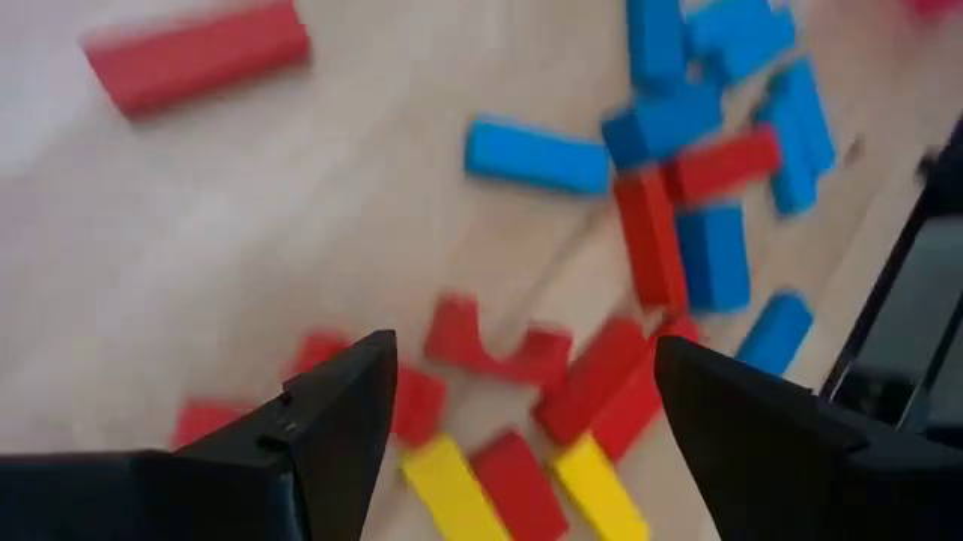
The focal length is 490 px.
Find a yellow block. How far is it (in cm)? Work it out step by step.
Position in the image: (437, 468)
Opposite edges: (432, 513), (479, 484)
Apparent span = √((479 − 432)² + (513 − 484)²) = 55 px
Actual span ≈ 2.5 cm
Depth = focal length × actual span / apparent span = 490 × 2.5 / 55 = 22.3 cm
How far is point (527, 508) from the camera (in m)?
0.235
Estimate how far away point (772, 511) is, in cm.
7.2
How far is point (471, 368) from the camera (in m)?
0.220
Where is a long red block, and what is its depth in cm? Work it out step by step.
Position in the image: (710, 170)
Opposite edges: (715, 145), (731, 190)
Apparent span = √((731 − 715)² + (190 − 145)²) = 48 px
Actual span ≈ 2.9 cm
Depth = focal length × actual span / apparent span = 490 × 2.9 / 48 = 29.6 cm
